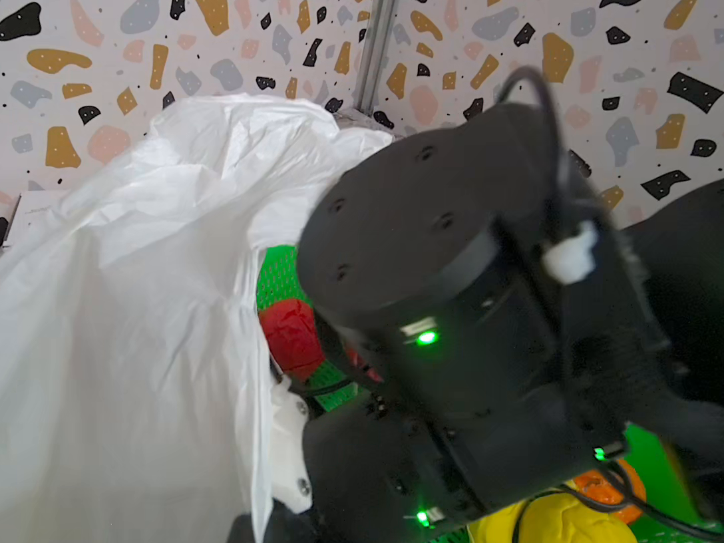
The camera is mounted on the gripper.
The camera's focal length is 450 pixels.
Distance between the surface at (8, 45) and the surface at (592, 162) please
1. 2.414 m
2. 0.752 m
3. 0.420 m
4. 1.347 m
2
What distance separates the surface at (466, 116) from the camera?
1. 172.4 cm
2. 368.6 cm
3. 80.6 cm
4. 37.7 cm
3
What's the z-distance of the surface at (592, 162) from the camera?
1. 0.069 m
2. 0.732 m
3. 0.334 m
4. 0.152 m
2
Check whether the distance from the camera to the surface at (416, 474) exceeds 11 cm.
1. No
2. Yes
2
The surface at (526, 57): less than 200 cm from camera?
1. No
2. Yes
2
